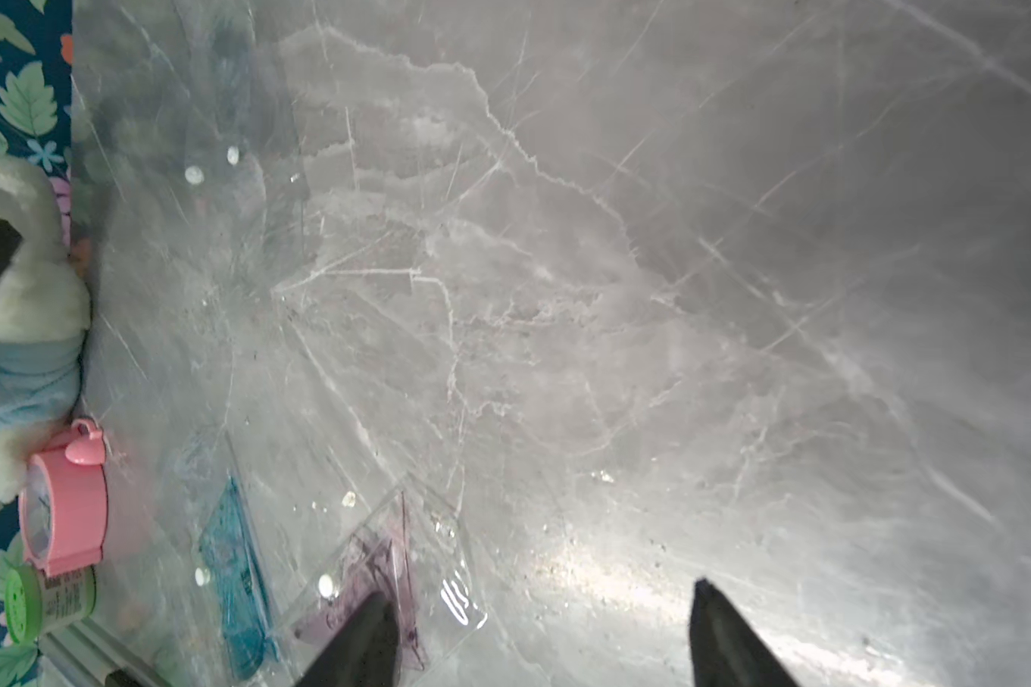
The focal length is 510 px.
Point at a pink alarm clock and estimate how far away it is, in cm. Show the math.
Position in the image: (63, 499)
Edges: (21, 499), (106, 496)
Span in pixels = √((106 − 21)² + (499 − 496)²) = 85 px
True span ≈ 8.4 cm
Distance from the camera = focal length × true span / span in pixels = 510 × 8.4 / 85 = 50.4 cm
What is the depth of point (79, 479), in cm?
49.9
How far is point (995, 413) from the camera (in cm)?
15.7
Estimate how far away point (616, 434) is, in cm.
22.3
